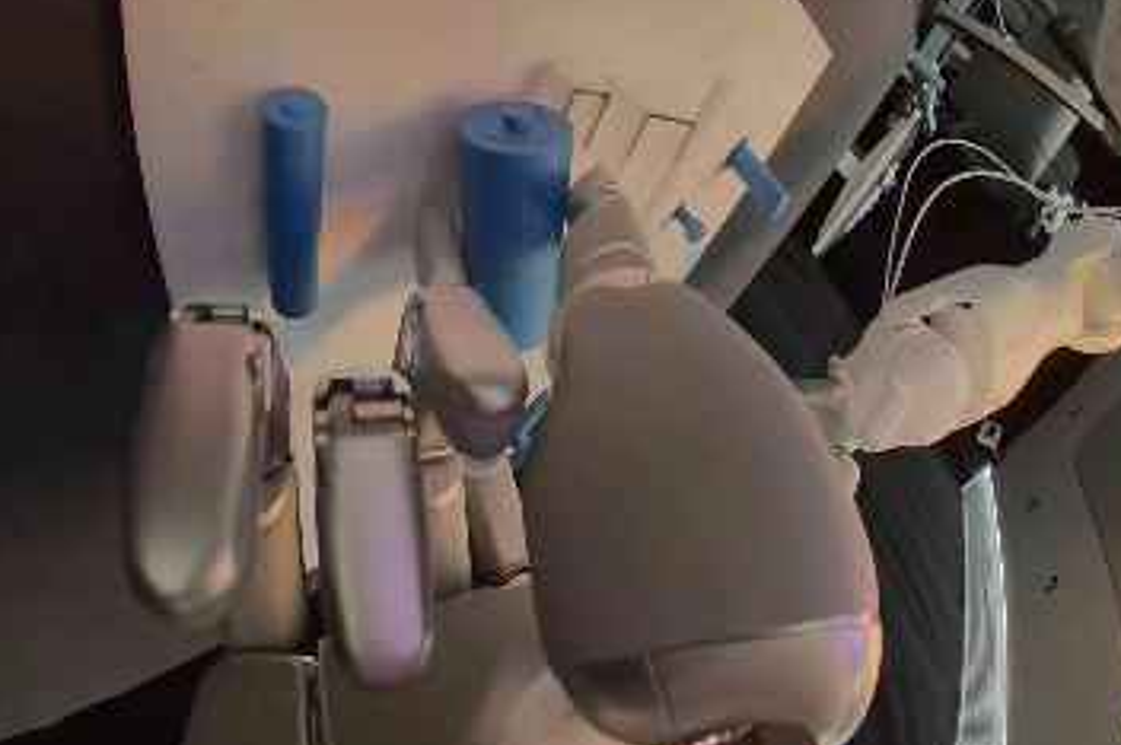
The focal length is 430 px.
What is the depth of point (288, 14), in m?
0.069
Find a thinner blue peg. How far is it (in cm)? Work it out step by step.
Position in the image: (294, 198)
Opposite edges: (294, 87), (294, 316)
Size in the image = 316 - 87 = 229 px
Actual size ~ 4.7 cm
Distance = focal length * actual size / size in the image = 430 * 4.7 / 229 = 8.8 cm
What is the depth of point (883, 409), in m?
0.294
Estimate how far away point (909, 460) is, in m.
1.677
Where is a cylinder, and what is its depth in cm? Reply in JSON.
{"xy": [514, 198], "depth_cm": 10.9}
